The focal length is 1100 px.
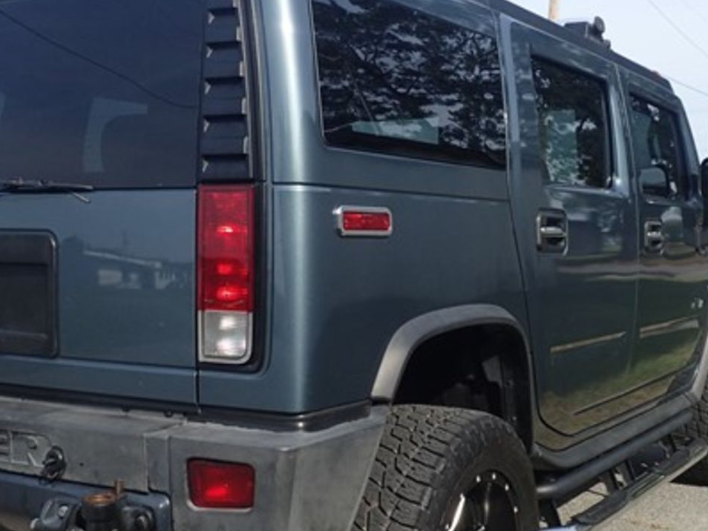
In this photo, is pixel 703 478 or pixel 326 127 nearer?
pixel 326 127

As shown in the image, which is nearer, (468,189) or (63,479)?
(63,479)

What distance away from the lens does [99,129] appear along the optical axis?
2.75 meters

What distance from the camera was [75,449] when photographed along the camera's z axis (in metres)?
2.54

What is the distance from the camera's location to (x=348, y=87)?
109 inches

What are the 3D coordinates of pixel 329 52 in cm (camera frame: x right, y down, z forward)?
(-6, -52, 273)

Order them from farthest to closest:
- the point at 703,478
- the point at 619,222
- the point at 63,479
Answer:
the point at 703,478 > the point at 619,222 > the point at 63,479

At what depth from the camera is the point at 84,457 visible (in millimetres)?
2525

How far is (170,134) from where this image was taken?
2638mm

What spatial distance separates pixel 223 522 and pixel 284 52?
109cm

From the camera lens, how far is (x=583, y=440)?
4.02 meters

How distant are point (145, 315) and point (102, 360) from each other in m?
0.18

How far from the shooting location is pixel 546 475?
3819mm

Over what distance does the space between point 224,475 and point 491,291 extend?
1.16m

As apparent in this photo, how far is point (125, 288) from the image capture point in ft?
8.69

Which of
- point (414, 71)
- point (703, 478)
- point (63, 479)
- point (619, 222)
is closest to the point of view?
point (63, 479)

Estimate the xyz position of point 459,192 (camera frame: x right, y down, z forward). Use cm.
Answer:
(30, -20, 313)

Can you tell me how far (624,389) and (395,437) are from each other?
73.6 inches

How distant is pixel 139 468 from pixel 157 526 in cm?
14

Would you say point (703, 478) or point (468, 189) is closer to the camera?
point (468, 189)

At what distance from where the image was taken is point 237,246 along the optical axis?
2.51 meters

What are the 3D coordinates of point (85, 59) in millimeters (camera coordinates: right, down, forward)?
(-682, -521, 2814)

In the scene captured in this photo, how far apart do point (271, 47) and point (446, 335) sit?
995 mm
